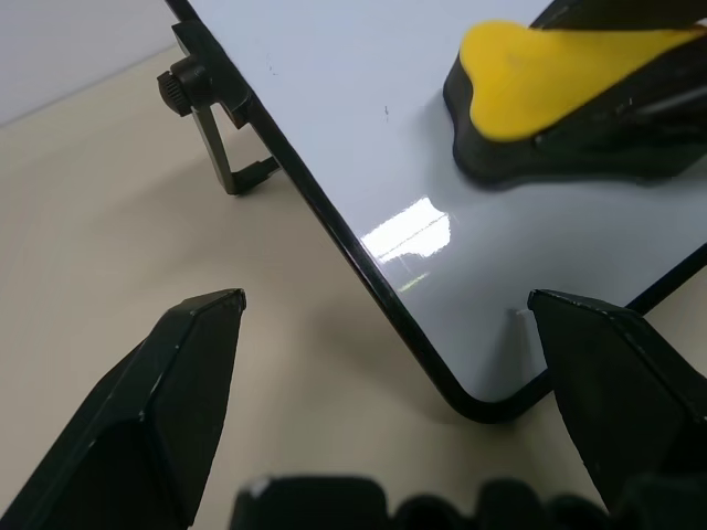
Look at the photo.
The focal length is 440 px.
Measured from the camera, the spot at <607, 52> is 10.2 centimeters away.
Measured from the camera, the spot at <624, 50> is 10.2 centimeters away.
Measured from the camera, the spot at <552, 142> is 9.7 centimeters away.
